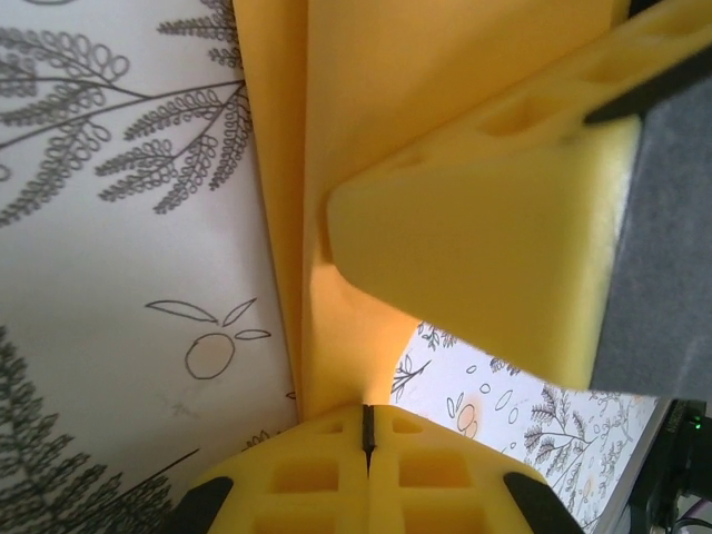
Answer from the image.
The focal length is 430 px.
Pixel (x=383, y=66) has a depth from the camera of 6.6 cm.
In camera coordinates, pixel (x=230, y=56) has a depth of 7.0 cm.
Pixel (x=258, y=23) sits 6.9 cm from the camera.
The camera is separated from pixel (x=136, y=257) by 6.3 cm.
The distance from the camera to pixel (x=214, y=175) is 7.0 cm.
